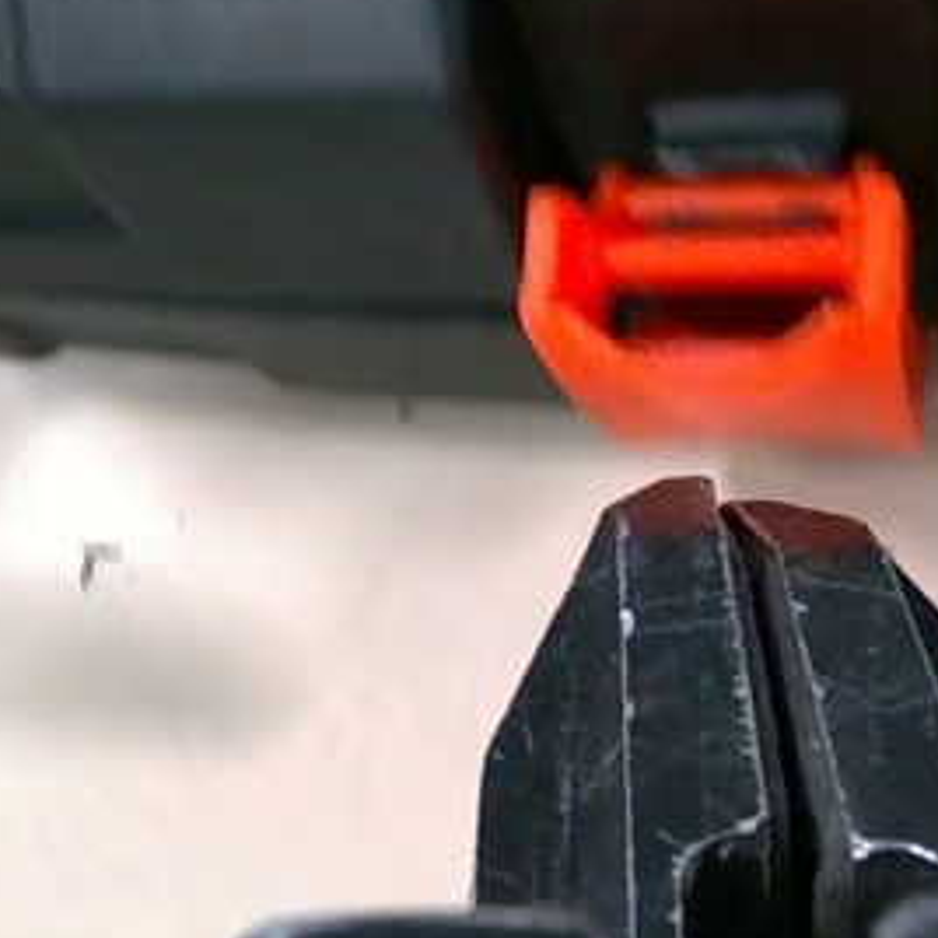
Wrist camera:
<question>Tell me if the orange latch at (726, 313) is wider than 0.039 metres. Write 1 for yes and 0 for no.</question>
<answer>0</answer>
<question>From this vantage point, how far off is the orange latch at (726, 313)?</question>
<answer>0.105 metres.</answer>
